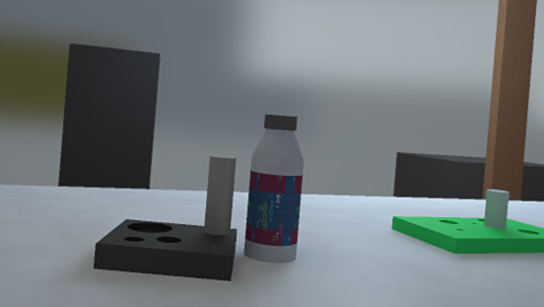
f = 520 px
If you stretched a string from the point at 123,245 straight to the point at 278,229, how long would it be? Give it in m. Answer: 0.136 m
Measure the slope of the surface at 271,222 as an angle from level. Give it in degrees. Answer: 90°
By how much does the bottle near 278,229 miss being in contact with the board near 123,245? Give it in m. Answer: 0.008 m
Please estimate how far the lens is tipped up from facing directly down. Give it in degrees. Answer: 86°
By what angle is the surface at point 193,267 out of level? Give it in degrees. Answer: 90°
